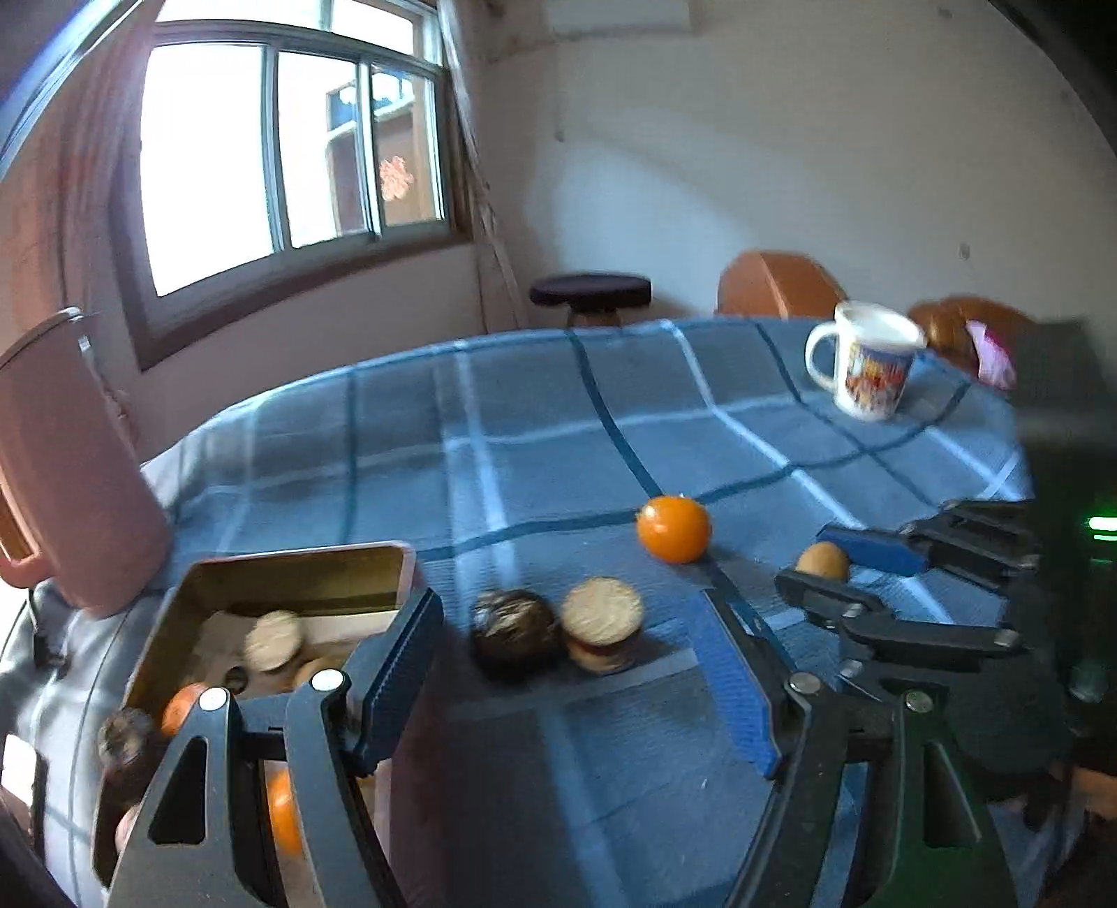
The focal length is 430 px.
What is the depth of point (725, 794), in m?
0.119
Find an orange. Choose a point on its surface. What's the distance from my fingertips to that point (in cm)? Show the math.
Where the fingertips would meet: pixel (561, 593), depth ≈ 13.1 cm
Orange: pixel (672, 528), depth ≈ 21.2 cm
Forward = object depth - fingertip depth = 21.2 - 13.1 = 8.1 cm
Right of the fingertips ≈ 5.6 cm
Down from the fingertips ≈ -1.1 cm
Total distance = √(forward² + right² + down²) = √(8.1² + 5.6² + (-1.1)²) = 9.9 cm
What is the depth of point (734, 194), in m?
1.816
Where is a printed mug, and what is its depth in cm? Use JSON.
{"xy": [878, 341], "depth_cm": 29.1}
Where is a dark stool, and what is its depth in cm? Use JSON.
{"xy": [595, 297], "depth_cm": 188.9}
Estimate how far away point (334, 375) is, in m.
0.349
